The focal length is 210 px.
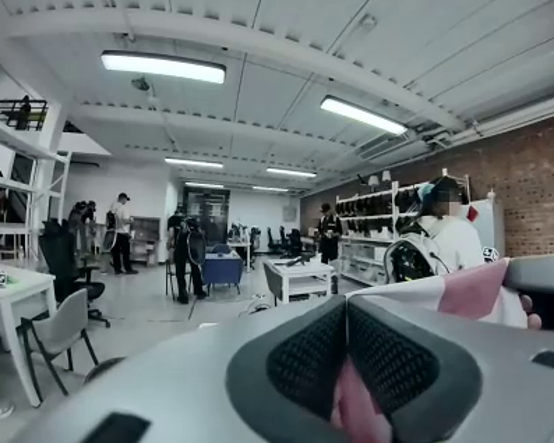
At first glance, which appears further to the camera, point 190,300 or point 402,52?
point 190,300

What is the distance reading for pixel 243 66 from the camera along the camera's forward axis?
6.515 ft

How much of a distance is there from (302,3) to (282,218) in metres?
5.163

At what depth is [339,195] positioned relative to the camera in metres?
5.187

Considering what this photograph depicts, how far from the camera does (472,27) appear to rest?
2.501 ft

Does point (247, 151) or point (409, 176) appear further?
point (247, 151)

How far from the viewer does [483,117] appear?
191.5 cm

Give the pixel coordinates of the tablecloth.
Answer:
(362, 425)

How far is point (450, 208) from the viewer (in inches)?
31.93

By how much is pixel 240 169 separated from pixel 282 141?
1861mm

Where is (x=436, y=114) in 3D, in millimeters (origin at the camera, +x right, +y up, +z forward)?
(2042, 1419, 2003)

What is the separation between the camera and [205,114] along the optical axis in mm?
3216

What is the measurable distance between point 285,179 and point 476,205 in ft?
14.727

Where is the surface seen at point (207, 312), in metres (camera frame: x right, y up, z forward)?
(-1.030, -1.298, 3.043)

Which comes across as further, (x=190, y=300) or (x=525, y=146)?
(x=190, y=300)

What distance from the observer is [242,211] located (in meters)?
5.796

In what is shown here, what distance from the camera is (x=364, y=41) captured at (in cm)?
135.1

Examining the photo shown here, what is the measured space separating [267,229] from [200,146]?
2.722 meters
